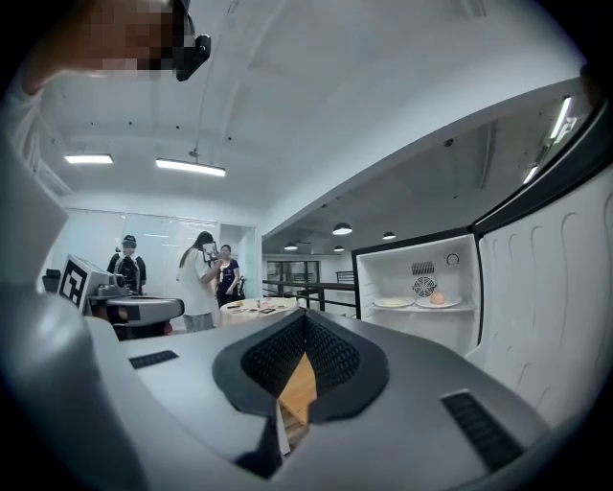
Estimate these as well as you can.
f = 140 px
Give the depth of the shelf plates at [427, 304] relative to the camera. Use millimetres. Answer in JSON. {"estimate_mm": 355}
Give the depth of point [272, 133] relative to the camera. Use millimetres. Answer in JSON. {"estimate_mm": 2371}
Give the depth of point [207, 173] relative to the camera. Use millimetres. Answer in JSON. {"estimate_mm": 2008}
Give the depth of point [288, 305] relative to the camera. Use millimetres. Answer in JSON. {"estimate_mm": 1612}
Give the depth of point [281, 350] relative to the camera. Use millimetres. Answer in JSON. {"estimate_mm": 75}
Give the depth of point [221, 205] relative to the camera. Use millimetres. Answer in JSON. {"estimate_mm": 3035}
